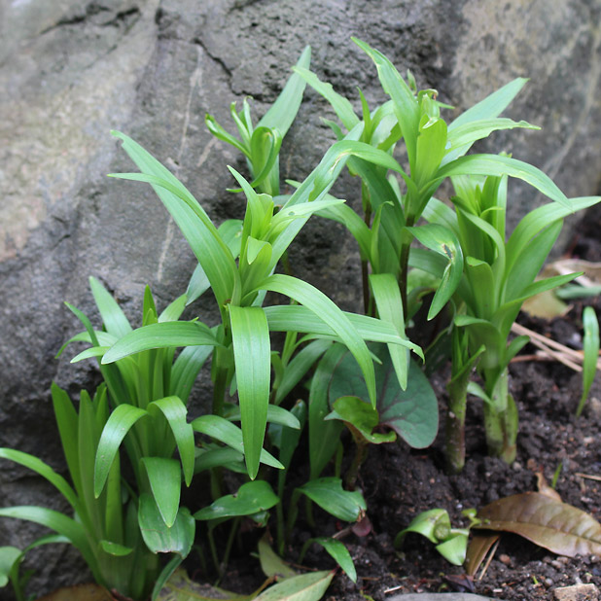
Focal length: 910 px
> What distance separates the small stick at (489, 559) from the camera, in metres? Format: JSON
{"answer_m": 0.546}
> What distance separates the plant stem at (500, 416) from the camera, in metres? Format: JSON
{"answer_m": 0.589}
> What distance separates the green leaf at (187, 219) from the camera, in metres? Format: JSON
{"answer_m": 0.486}
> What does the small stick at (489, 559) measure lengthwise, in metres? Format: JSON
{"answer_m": 0.028}
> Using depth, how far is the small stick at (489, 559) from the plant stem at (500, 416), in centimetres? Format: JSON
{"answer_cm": 9.2}
